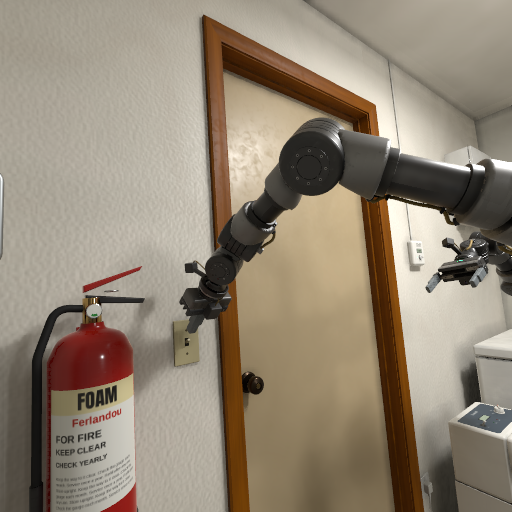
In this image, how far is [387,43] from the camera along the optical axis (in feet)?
5.060

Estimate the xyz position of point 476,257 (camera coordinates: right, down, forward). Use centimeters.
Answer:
(64.2, 0.4, 86.6)

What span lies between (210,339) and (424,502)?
1.326 meters

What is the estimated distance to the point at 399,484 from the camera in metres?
1.309

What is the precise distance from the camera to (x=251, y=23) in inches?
42.52

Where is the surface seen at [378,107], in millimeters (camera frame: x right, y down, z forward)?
(632, -766, 1534)

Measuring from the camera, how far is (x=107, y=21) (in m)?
0.776

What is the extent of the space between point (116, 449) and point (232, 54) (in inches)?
45.92

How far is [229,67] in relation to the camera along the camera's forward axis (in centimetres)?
107.4

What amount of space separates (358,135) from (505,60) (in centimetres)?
207.1

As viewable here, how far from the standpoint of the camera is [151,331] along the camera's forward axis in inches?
29.17

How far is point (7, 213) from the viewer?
0.607 meters

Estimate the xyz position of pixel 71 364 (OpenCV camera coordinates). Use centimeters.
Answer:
(-31.3, 18.4, 50.5)

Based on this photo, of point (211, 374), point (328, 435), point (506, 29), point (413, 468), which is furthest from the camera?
point (506, 29)

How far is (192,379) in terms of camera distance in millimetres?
786

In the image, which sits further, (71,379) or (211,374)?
(211,374)

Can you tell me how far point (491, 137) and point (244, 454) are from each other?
278.1 centimetres

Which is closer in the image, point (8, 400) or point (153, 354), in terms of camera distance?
point (8, 400)

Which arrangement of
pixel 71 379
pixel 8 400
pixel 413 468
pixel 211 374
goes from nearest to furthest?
pixel 71 379 → pixel 8 400 → pixel 211 374 → pixel 413 468

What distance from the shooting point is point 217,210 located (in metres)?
0.877

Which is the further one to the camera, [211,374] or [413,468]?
[413,468]

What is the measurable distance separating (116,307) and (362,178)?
602 mm

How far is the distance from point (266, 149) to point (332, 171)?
0.778m
